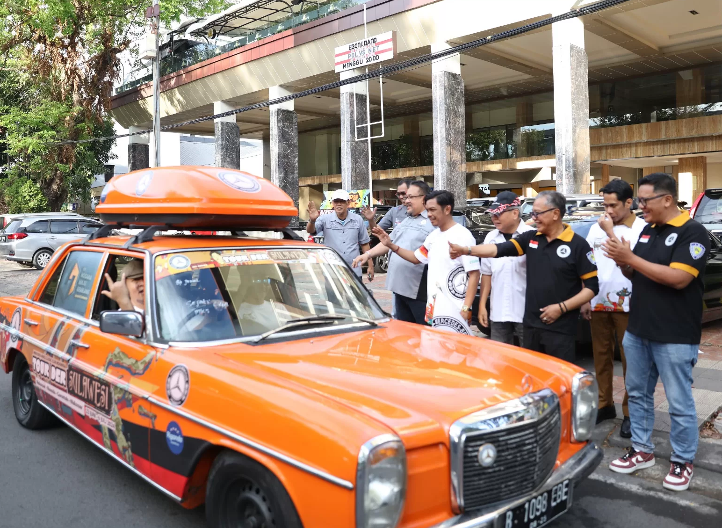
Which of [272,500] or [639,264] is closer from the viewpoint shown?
[272,500]

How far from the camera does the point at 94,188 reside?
4757 cm

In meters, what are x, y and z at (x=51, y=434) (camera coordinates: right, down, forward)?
(-2.39, 1.31, 4.95)

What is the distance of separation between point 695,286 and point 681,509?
1283mm

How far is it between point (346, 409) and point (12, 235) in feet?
65.7

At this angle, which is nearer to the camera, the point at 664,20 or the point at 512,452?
the point at 512,452

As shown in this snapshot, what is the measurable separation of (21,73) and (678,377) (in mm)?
30680

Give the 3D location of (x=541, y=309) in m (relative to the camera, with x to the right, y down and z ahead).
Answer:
(1.24, 0.31, 4.44)

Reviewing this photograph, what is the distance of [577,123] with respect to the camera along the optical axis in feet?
58.5

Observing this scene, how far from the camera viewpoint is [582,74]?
708 inches

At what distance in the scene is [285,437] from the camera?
8.37 ft

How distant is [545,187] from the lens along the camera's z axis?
29359 millimetres

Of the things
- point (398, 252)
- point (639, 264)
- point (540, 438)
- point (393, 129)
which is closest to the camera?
point (540, 438)

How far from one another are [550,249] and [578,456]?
1698 mm

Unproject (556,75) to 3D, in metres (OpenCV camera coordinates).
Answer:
(5.40, -5.21, 17.89)

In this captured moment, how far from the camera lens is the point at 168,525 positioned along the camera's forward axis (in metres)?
3.51

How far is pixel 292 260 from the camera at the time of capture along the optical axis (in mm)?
4063

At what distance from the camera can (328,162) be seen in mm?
38359

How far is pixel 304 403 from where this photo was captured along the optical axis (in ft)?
8.56

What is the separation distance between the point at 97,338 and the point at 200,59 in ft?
88.3

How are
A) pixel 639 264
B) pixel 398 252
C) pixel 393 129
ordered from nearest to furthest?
pixel 639 264, pixel 398 252, pixel 393 129

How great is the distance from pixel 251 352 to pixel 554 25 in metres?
17.0

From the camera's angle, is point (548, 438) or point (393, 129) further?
point (393, 129)
